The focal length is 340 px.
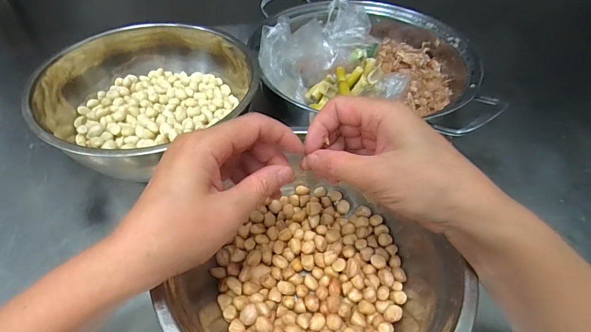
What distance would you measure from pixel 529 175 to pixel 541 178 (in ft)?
0.037

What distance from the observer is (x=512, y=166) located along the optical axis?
412 mm

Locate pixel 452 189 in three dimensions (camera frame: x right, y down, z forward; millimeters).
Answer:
(89, 13, 202)

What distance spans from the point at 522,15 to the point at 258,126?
36.82 inches

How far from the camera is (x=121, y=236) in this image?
18.6 cm

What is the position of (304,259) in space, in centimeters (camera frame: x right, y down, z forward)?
(0.7, 8.1, 29.8)

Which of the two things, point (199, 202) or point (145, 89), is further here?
point (145, 89)

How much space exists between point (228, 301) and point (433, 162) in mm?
184

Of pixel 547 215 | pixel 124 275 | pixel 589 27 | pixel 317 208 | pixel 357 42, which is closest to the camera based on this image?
pixel 124 275

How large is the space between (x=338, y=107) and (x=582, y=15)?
836 millimetres

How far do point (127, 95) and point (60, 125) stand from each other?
8.7 cm

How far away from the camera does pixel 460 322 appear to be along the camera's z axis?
0.219 metres

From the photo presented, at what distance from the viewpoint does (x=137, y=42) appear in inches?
16.78

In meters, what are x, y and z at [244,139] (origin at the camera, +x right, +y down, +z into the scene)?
(-0.033, -0.017, 0.217)

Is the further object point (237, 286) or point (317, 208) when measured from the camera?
point (317, 208)

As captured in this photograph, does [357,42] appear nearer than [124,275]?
No

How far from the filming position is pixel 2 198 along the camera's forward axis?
0.346m

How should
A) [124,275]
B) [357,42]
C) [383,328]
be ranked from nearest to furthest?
[124,275] < [383,328] < [357,42]

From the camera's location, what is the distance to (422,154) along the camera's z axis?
8.33 inches

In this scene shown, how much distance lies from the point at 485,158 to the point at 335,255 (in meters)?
0.251

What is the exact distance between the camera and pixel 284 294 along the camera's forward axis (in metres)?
0.283

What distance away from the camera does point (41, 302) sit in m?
0.174

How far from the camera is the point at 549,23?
0.821 metres
